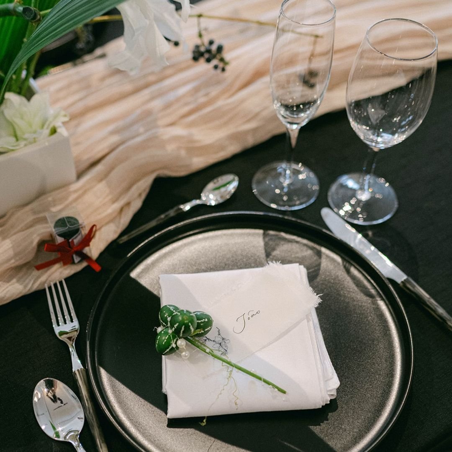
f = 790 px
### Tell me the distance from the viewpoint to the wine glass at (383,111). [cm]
The camera is 73.4 cm from the wine glass at (383,111).

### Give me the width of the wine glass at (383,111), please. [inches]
Just about 2.8 in.

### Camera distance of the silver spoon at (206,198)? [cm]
81.3 cm.

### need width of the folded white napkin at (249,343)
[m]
About 0.136 m across.

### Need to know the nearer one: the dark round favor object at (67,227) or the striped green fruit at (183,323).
The striped green fruit is nearer.

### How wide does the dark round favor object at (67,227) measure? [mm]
Roughly 25 mm.

